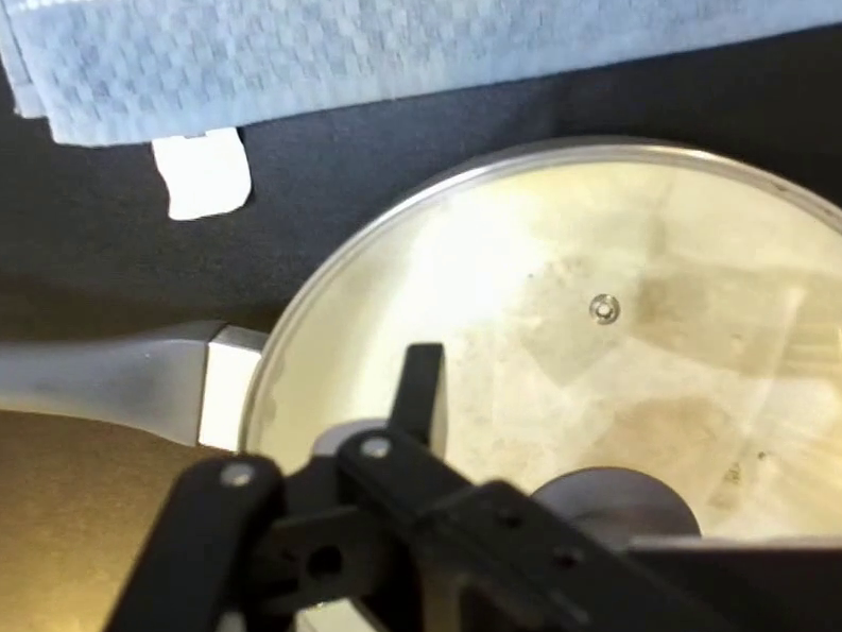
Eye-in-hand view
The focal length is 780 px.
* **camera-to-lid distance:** 32.6 centimeters
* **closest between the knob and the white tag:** the knob
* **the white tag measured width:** 3.7 centimeters
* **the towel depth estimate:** 29.8 centimeters
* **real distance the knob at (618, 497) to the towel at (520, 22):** 17.9 centimeters
